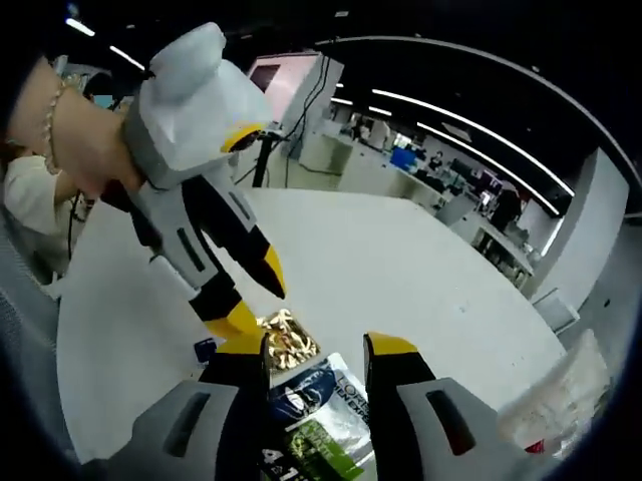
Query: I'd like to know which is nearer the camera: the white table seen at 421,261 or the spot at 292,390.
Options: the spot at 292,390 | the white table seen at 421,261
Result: the spot at 292,390
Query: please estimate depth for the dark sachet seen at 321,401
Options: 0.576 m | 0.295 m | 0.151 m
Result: 0.151 m
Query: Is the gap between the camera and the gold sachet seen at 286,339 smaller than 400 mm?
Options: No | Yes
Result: Yes
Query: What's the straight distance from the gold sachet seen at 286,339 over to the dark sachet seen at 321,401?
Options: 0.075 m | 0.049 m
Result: 0.075 m
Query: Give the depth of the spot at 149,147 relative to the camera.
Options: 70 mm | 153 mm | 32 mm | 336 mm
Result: 70 mm
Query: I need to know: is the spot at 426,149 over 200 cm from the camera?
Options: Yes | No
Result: Yes
